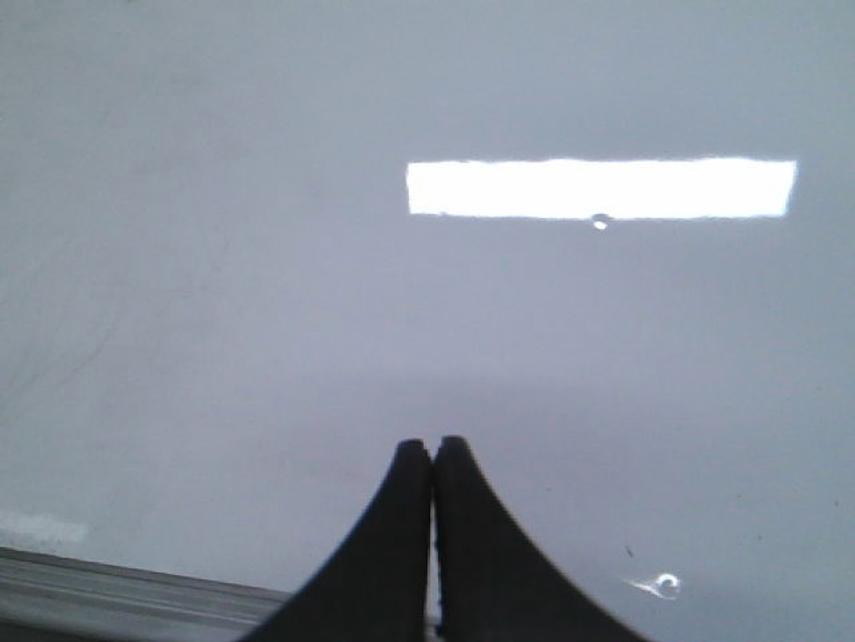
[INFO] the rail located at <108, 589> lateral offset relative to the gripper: 10 cm left
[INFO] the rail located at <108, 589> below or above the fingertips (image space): below
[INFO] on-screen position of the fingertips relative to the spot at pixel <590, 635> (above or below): above
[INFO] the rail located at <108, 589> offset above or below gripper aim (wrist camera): 8 cm down
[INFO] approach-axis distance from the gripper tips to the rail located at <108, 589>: 6 cm
